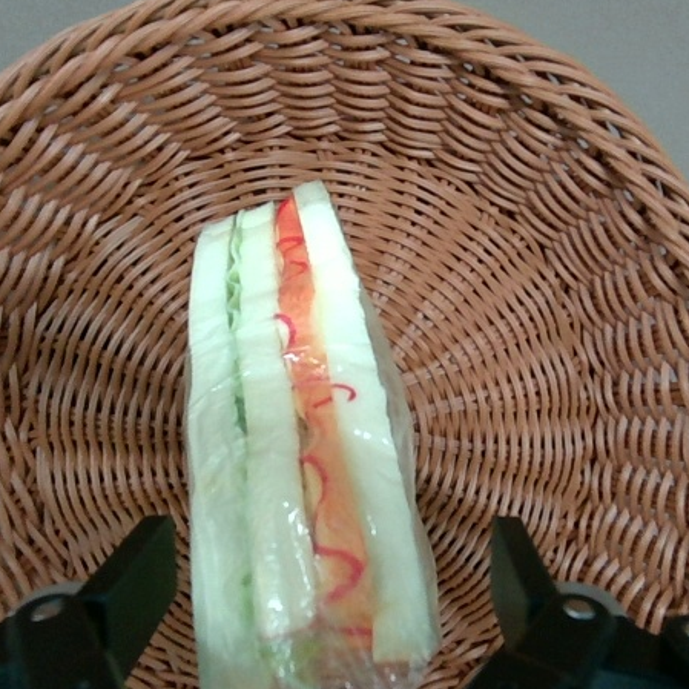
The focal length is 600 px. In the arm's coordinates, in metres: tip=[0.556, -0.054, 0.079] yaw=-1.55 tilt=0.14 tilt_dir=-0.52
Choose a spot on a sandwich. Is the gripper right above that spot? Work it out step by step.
Sandwich: at (303, 456)
Spot straight below the gripper: (337, 531)
Error right in the image ≈ -0.006 m
Error up in the image ≈ 0.028 m
Image right, in the arm's axes = (cos(yaw), sin(yaw)) = (cos(-1.55), sin(-1.55)) = (0.021, -1.000)
Image up, in the arm's axes = (-sin(yaw), cos(yaw)) = (1.000, 0.021)
Move = error right * image right + error up * image up = -0.006 * (0.021, -1.000) + 0.028 * (1.000, 0.021) = (0.028, 0.007) m
Goal = tip + move = (0.556, -0.054) + (0.028, 0.007) = (0.584, -0.047) m
Distance to move = sqrt(0.028^2 + 0.007^2) = 0.029 m
Lined up (within 0.02 m)? 0.029 >= 0.02, so no
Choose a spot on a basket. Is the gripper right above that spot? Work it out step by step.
Basket: at (623, 350)
Spot straight below the gripper: (337, 531)
Error right in the image ≈ 0.105 m
Error up in the image ≈ 0.045 m
Image right, in the arm's axes = (cos(yaw), sin(yaw)) = (cos(-1.55), sin(-1.55)) = (0.021, -1.000)
Image up, in the arm's axes = (-sin(yaw), cos(yaw)) = (1.000, 0.021)
Move = error right * image right + error up * image up = 0.105 * (0.021, -1.000) + 0.045 * (1.000, 0.021) = (0.047, -0.104) m
Goal = tip + move = (0.556, -0.054) + (0.047, -0.104) = (0.603, -0.158) m
Distance to move = sqrt(0.047^2 + (-0.104)^2) = 0.114 m
Lined up (within 0.02 m)? 0.114 >= 0.02, so no
